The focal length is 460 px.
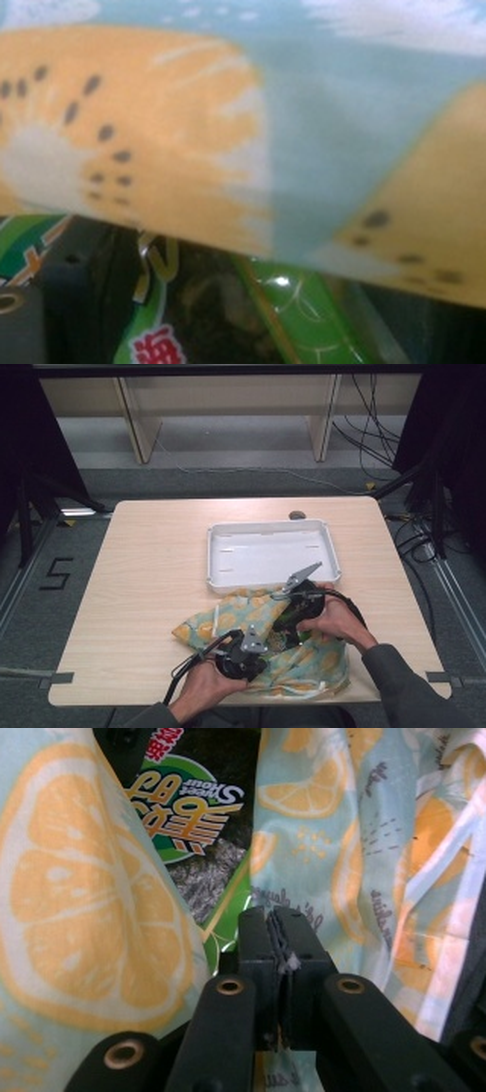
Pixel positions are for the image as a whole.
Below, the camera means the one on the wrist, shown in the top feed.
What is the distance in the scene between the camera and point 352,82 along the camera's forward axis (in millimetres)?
54

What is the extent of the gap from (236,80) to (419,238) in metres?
0.028

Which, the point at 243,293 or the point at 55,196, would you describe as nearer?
the point at 55,196

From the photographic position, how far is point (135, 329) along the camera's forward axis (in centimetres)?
10.2

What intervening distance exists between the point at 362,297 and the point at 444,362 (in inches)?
0.77

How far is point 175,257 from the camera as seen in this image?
10.2cm

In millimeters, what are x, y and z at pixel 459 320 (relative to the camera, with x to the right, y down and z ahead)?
(33, 21, 73)

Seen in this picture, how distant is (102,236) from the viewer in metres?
0.074

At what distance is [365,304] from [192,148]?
0.179 feet

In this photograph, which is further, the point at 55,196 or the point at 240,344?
the point at 240,344

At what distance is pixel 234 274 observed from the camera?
108 mm

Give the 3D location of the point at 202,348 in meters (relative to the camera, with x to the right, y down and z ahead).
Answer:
(-0.009, 0.037, 0.102)

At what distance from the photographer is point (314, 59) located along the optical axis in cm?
5.6

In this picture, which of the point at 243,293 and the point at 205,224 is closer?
the point at 205,224

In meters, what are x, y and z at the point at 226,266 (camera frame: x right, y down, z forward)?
(-0.004, 0.020, 0.108)

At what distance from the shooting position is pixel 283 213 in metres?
0.054

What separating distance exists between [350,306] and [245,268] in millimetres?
26

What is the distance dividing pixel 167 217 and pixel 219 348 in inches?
2.14

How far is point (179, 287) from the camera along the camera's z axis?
104 millimetres

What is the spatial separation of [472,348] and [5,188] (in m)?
0.076

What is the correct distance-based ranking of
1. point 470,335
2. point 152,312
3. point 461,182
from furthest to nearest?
1. point 152,312
2. point 470,335
3. point 461,182

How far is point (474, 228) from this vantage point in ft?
0.173

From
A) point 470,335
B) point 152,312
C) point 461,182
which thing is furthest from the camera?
point 152,312
